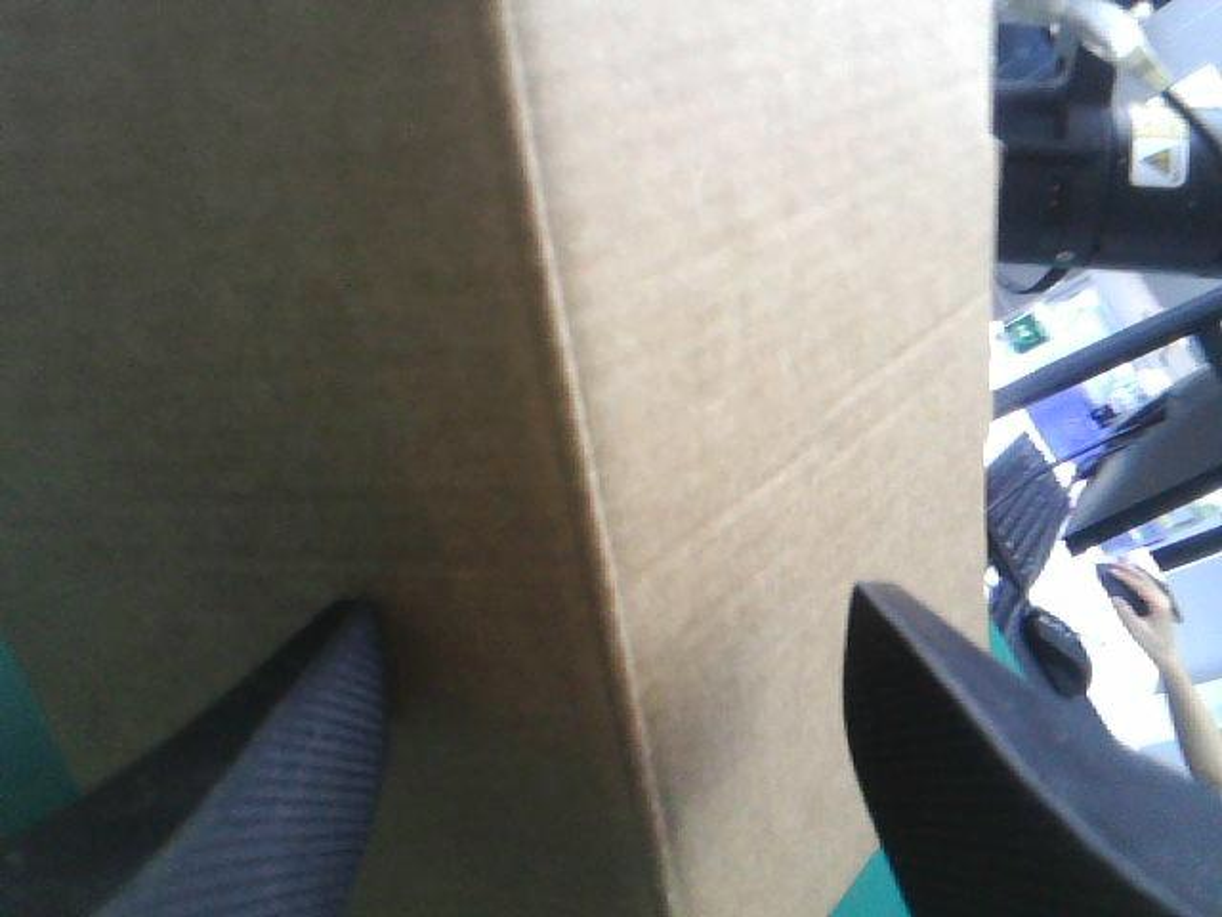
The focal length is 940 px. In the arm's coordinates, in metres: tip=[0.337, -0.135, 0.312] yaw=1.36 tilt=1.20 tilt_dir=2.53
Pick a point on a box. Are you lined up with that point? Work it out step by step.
Box: at (764, 344)
Where the gripper would land if it went straight down: (615, 659)
Offset right in the picture: about 0.003 m
Offset up in the picture: about 0.038 m
Picture right, in the arm's axes = (cos(yaw), sin(yaw)) = (cos(1.36), sin(1.36)) = (0.209, 0.978)
Picture up, in the arm's axes = (-sin(yaw), cos(yaw)) = (-0.978, 0.209)
Move = offset right * picture right + offset up * picture up = 0.003 * (0.209, 0.978) + 0.038 * (-0.978, 0.209) = (-0.037, 0.011) m
New position = tip + move = (0.337, -0.135) + (-0.037, 0.011) = (0.300, -0.124) m
Distance to move = sqrt((-0.037)^2 + 0.011^2) = 0.039 m
Lined up (within 0.02 m)? 0.039 >= 0.02, so no
